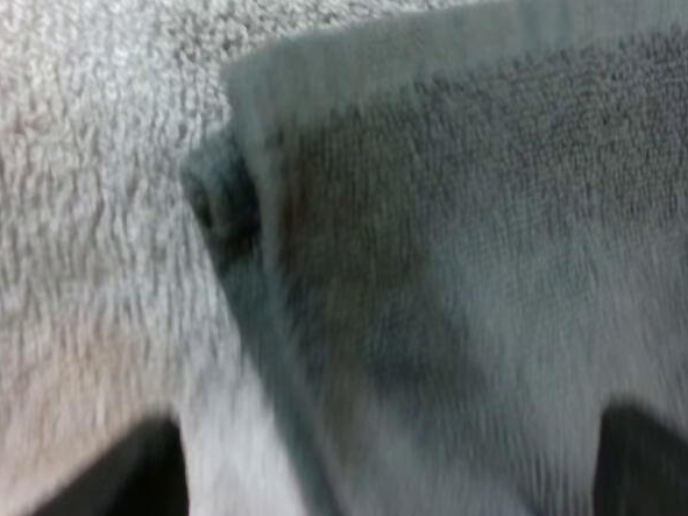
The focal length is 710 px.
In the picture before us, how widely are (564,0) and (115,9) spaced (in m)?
0.090

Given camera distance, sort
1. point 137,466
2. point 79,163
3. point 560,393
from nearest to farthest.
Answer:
1. point 137,466
2. point 79,163
3. point 560,393

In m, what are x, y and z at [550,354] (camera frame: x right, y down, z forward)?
(0.050, 0.024, 0.172)

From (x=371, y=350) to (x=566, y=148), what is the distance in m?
0.063

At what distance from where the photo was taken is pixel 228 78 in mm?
129

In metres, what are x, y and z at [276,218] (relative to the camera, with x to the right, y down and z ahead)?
(-0.011, -0.007, 0.120)

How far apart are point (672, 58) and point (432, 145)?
0.065 meters

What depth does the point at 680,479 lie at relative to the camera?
0.074 metres

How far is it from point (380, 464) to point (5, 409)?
0.249 feet

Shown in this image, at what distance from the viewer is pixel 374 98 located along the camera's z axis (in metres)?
0.136

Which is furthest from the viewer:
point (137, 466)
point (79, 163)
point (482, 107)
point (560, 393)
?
point (560, 393)

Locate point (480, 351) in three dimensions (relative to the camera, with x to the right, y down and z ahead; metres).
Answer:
(0.031, 0.021, 0.161)

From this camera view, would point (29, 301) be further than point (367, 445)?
No

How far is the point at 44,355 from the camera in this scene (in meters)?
0.129

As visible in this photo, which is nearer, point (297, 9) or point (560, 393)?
point (297, 9)

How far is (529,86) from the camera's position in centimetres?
15.0

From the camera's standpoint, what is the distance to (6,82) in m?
0.115

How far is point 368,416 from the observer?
0.503ft

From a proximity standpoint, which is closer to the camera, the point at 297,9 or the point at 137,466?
the point at 137,466

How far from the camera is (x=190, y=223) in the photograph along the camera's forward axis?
13.3 centimetres

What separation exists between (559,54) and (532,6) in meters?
0.012

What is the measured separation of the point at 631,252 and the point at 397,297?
0.066 m

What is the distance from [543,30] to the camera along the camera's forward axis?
149 mm
